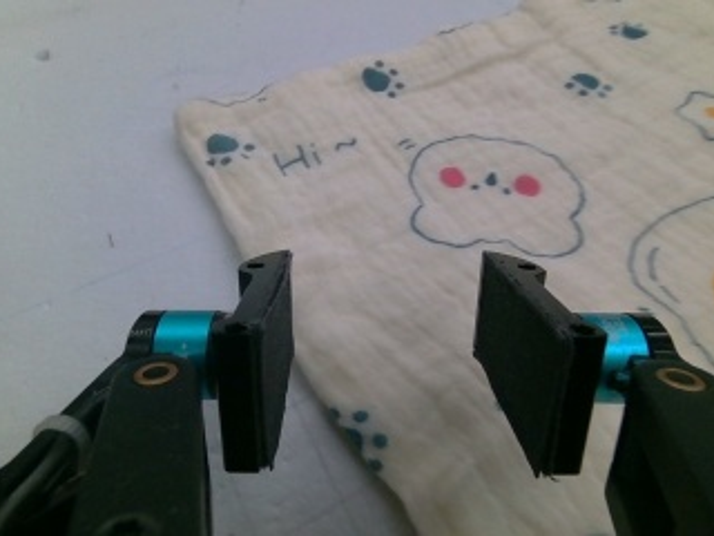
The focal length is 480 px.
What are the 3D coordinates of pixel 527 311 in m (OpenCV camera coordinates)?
(0.029, 0.007, 0.083)

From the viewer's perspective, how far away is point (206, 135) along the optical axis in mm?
166

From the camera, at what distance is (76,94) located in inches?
6.90

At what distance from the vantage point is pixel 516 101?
0.187 meters

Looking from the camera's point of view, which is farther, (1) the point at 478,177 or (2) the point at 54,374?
(1) the point at 478,177

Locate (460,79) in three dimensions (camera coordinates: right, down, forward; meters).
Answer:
(0.041, -0.075, 0.192)

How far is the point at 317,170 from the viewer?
0.160m

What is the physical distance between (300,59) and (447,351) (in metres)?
0.134

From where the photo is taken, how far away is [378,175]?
0.528 feet

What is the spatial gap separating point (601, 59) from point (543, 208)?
3.78 inches

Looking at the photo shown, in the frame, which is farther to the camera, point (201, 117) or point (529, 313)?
point (201, 117)

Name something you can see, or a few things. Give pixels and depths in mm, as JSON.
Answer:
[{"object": "cloth", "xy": [489, 224], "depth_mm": 152}]

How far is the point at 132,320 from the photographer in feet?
0.414

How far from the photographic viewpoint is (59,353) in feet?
0.393

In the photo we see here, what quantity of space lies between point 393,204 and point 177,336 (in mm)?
93

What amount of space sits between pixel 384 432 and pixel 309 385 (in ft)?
0.071

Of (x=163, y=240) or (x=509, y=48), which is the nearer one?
(x=163, y=240)

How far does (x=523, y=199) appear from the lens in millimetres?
159
